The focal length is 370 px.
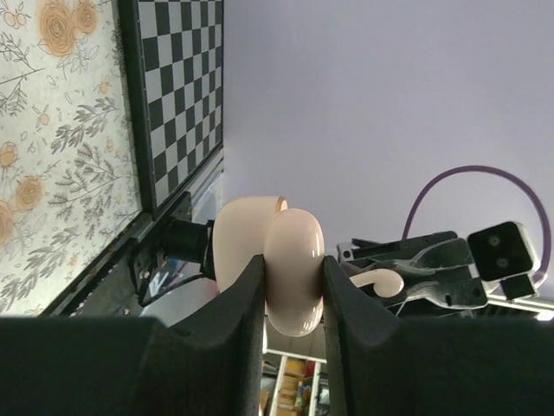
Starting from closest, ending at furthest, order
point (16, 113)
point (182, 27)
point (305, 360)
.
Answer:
point (16, 113)
point (182, 27)
point (305, 360)

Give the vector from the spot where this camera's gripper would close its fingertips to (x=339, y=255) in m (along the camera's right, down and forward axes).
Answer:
(0.041, 0.016, 0.137)

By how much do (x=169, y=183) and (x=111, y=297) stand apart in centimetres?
17.3

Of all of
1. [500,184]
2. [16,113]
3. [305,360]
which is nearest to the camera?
[16,113]

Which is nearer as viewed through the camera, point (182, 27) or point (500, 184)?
point (182, 27)

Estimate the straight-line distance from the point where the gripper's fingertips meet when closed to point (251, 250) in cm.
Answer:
2.1

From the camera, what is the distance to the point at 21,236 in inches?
12.81

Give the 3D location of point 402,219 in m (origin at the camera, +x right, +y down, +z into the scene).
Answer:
(0.296, 0.028, 0.861)

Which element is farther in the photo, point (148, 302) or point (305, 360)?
point (305, 360)

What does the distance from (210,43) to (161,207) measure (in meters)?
0.290

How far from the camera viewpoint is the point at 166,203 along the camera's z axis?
21.94 inches

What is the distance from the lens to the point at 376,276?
7.61 inches

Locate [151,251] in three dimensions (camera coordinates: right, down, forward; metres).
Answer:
(-0.182, 0.064, 0.556)

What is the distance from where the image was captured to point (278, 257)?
13.4 centimetres

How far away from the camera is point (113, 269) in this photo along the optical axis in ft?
1.554

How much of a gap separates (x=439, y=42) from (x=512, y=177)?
12.87 inches

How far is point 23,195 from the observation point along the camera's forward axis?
0.321 meters

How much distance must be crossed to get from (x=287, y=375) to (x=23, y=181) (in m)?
4.448

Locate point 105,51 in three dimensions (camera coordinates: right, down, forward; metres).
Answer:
(-0.176, -0.161, 0.395)

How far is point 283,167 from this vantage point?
84.6cm

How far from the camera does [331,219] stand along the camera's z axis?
2.939 ft

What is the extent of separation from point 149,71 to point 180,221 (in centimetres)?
23.7

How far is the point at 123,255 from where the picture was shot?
1.601 feet

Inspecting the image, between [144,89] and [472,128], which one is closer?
[144,89]

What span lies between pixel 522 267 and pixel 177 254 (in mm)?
463

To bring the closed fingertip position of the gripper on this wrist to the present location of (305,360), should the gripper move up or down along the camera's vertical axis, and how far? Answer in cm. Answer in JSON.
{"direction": "down", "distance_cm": 181.3}

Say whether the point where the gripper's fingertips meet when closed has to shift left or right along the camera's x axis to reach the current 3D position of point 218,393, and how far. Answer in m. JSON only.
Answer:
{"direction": "left", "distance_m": 0.017}
